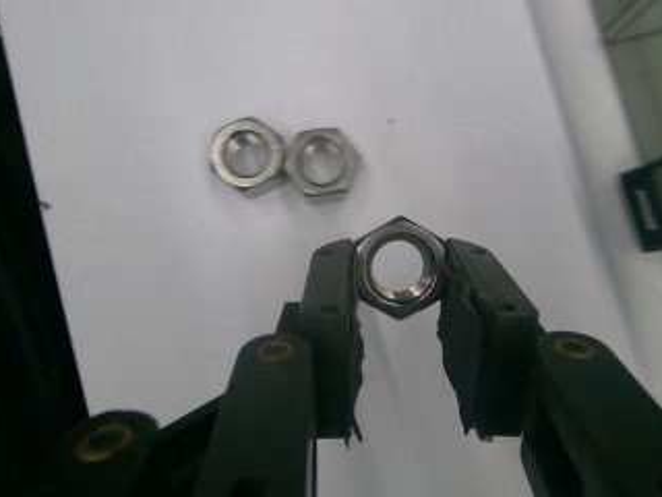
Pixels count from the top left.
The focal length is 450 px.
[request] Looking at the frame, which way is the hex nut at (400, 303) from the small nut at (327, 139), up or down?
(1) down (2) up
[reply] (1) down
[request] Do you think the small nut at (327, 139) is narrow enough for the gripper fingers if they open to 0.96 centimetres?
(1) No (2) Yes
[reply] (1) No
